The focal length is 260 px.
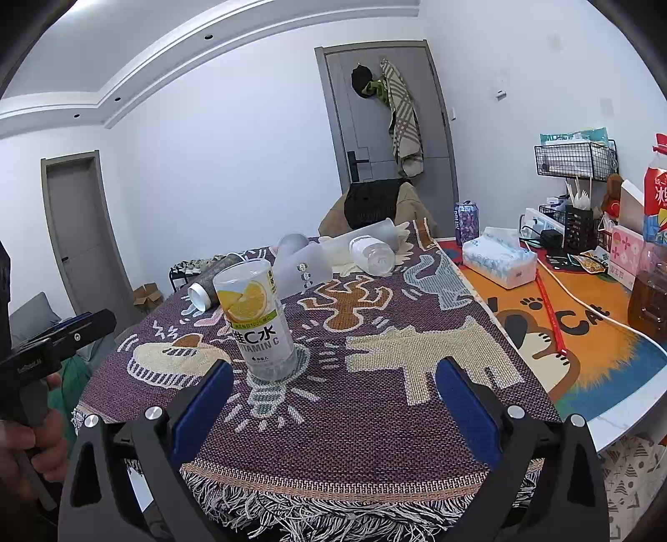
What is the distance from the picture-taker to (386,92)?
1418 millimetres

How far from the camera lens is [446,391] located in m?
0.096

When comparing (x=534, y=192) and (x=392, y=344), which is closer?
(x=392, y=344)

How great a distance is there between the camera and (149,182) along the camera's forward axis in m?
1.854

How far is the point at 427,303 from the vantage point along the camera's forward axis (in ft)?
1.248

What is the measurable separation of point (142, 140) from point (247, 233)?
1541 mm

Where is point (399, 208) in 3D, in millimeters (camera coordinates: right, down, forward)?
(281, -329, 1031)

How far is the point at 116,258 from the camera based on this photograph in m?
2.069

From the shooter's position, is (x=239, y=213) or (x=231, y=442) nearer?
(x=231, y=442)

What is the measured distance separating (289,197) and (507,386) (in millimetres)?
1946

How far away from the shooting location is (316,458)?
0.181 meters

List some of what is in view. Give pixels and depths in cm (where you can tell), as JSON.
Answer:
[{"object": "can", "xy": [466, 223], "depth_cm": 56.4}, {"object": "clear bottle", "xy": [373, 254]}, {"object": "tissue pack", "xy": [498, 257], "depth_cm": 38.2}, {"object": "wire rack", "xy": [575, 161]}]

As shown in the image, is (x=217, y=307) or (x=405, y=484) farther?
(x=217, y=307)

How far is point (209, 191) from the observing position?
1.895 meters

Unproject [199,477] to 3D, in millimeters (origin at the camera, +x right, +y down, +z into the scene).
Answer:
(-124, 176, 162)

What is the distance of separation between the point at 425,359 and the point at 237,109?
7.177 ft

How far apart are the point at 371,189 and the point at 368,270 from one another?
78.9cm

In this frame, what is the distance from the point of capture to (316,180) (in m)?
1.835
